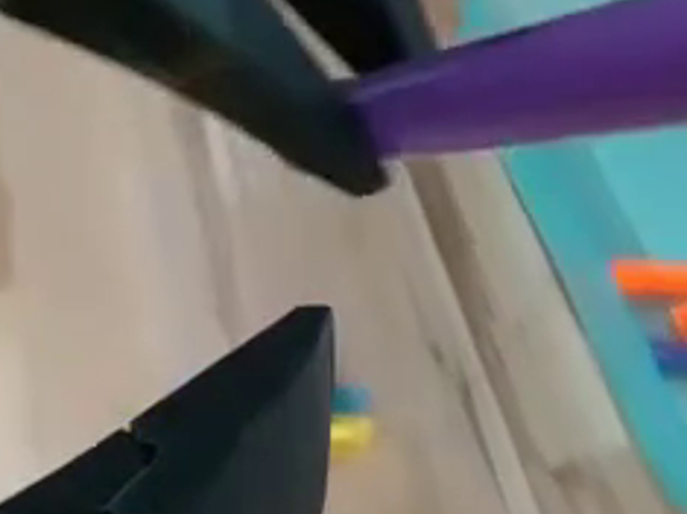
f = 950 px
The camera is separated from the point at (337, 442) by 0.373 metres.
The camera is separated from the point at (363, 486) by 0.367 metres.
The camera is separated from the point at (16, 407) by 0.398 metres.
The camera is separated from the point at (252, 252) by 0.430 metres.
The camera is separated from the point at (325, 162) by 0.158 metres.
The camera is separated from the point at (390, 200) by 0.438 metres.
